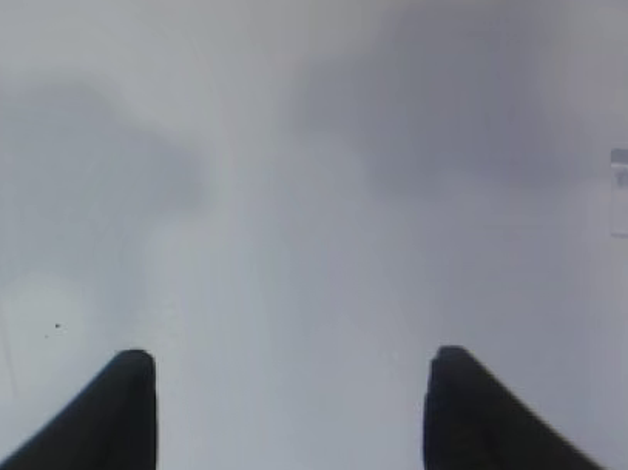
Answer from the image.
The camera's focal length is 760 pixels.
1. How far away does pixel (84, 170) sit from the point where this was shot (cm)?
23.4 cm from the camera.
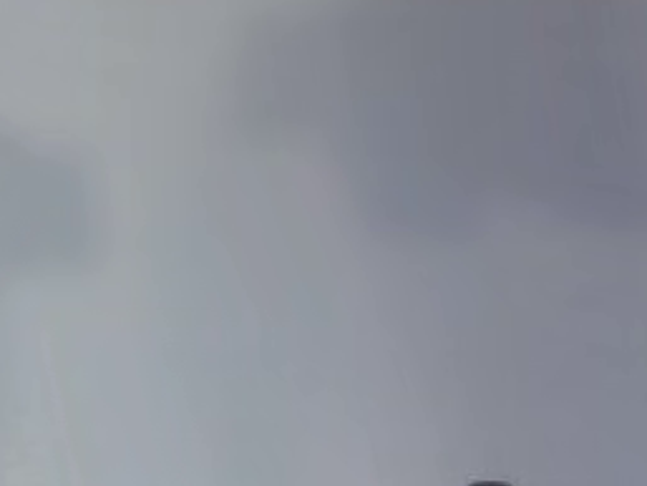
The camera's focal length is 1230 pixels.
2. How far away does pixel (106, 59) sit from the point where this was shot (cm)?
24.0 cm from the camera.
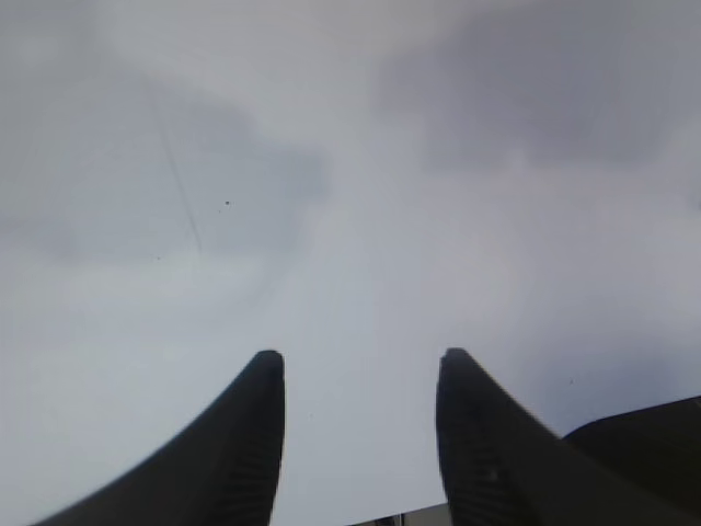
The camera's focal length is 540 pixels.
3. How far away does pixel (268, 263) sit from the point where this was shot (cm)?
22.3 cm from the camera.
